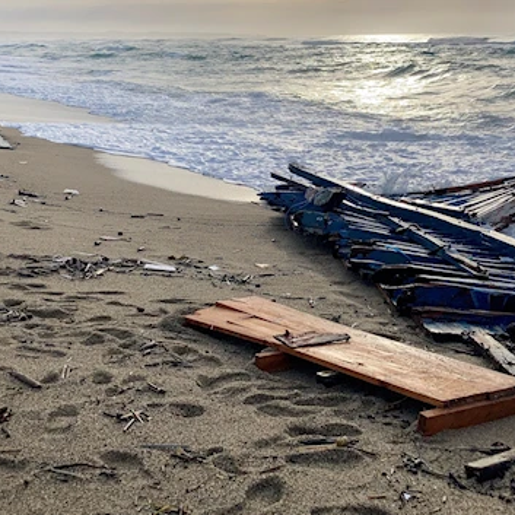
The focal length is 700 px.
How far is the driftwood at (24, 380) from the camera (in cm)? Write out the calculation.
Edge pixels: (7, 371), (41, 388)
True size: about 21.8 cm
Size in pixels = sqrt((41 - 7)^2 + (388 - 371)^2) = 38 px
Depth = focal length * true size / size in pixels = 700 * 21.8 / 38 = 401.6 cm
